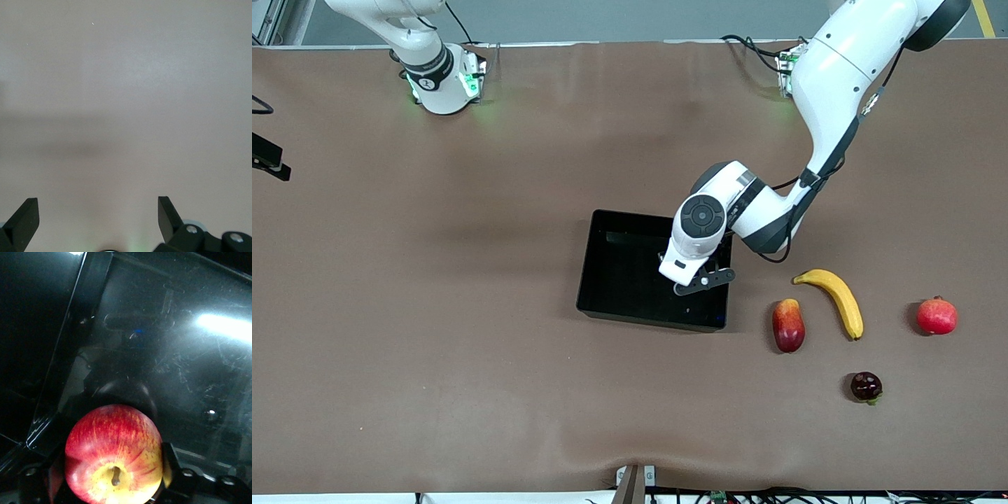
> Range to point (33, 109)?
about 60.6 centimeters
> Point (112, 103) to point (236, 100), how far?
about 36.9 centimeters
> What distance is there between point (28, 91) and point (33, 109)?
about 5.7 centimeters
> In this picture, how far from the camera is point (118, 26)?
about 56.8 centimeters
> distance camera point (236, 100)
about 61.8 centimeters
